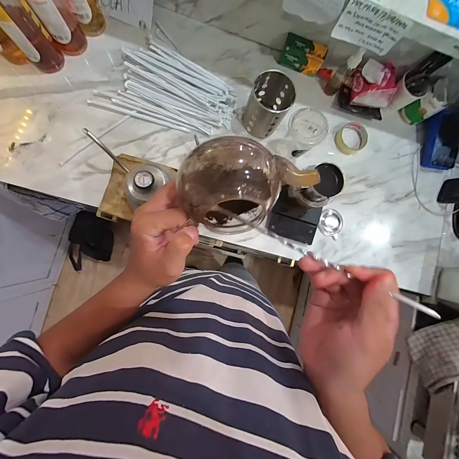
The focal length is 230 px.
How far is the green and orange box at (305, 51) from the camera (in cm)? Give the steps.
Opposite edges: (282, 47), (324, 62)
Physical size ~ 12.1 cm
Size in the image = sqrt((324 - 282)**2 + (62 - 47)**2) = 45 px
Depth = focal length * physical size / size in the image = 230 * 12.1 / 45 = 61.8 cm
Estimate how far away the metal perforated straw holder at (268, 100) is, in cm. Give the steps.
Opposite edges: (286, 75), (246, 131)
Physical size ~ 17.3 cm
Size in the image = sqrt((286 - 246)**2 + (131 - 75)**2) = 69 px
Depth = focal length * physical size / size in the image = 230 * 17.3 / 69 = 57.7 cm
